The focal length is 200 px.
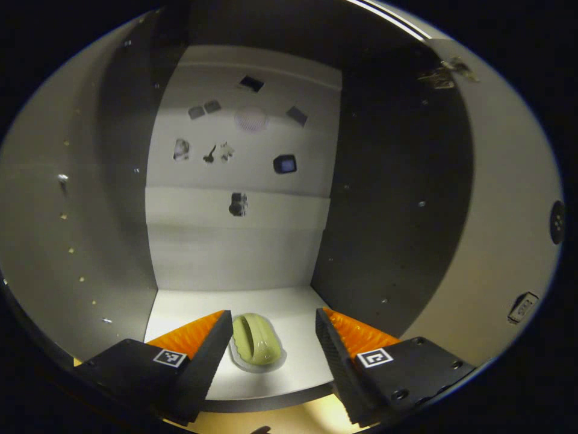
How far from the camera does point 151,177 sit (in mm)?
283

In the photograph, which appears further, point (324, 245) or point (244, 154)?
point (324, 245)

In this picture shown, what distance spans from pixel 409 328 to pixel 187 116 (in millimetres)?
521

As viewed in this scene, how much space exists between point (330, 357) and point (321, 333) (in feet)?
0.101

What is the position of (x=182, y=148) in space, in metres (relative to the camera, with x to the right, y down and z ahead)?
(-0.191, -0.143, 0.291)

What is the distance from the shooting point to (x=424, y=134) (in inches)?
7.16

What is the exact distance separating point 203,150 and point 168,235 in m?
0.196

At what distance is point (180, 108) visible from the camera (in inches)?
10.47

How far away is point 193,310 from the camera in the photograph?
0.980ft

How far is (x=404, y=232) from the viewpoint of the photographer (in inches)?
8.91

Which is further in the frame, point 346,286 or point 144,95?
point 346,286

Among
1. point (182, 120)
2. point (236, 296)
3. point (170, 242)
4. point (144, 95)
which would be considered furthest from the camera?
point (236, 296)

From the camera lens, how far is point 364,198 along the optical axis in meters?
0.310

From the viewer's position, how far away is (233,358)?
205 millimetres

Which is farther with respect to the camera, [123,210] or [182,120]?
[182,120]

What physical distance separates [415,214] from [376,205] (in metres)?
0.080

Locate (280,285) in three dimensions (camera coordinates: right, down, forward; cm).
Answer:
(-1.7, 18.5, 43.3)

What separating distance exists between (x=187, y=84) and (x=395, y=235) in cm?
47.4

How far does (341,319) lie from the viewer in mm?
113

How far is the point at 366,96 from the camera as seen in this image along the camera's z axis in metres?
0.276

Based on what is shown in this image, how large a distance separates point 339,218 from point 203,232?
0.886 feet

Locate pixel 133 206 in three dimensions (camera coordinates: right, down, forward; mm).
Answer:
(-239, -20, 228)

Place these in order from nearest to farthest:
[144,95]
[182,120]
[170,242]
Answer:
[144,95], [182,120], [170,242]
